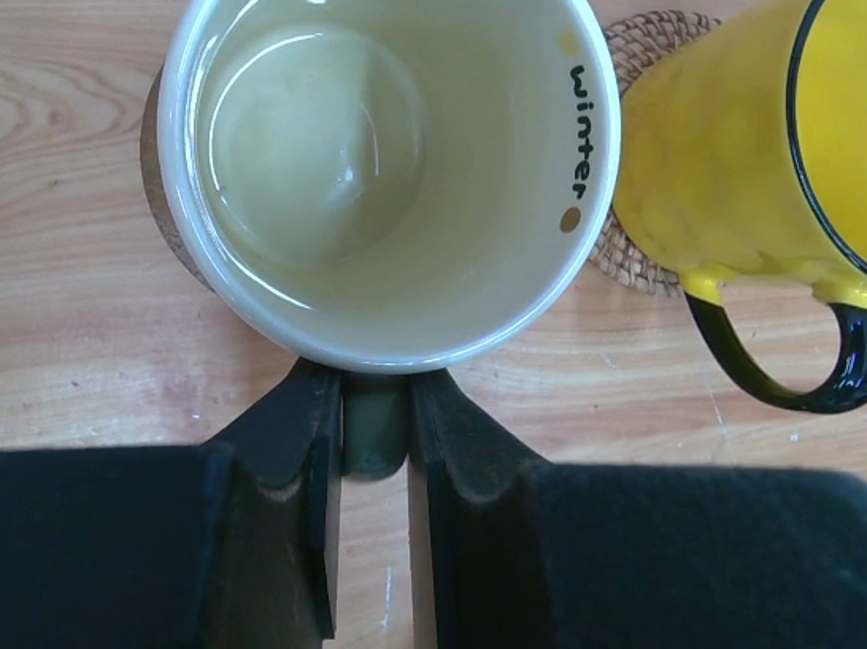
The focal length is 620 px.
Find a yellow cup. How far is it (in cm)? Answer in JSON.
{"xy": [750, 172], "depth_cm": 15.2}
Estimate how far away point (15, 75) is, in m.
0.188
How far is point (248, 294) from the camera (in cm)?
9.7
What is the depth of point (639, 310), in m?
0.232
